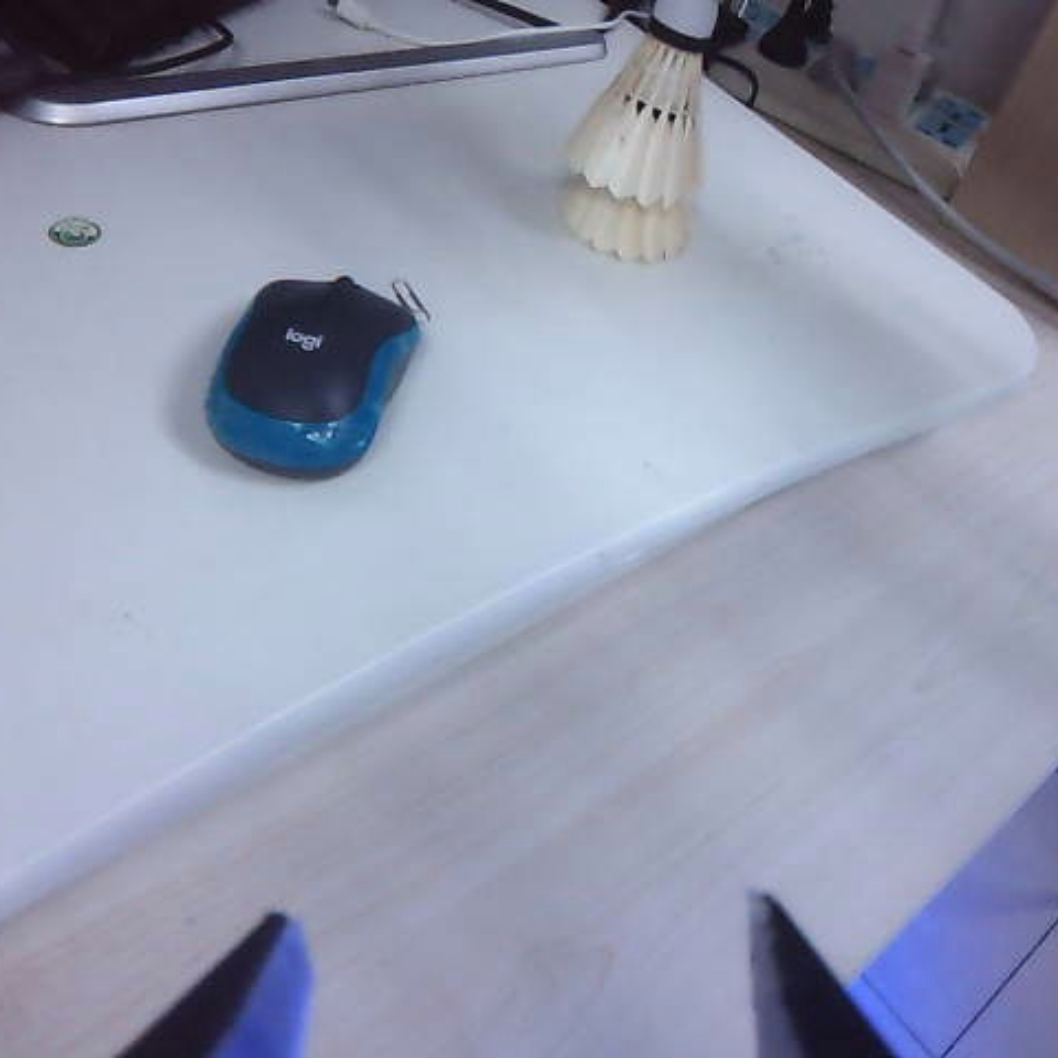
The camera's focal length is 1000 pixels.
The side of the image the mouse must move toward to reach the badminton ball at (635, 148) is the right.
The vertical direction in the picture that takes the badminton ball to the mouse is down.
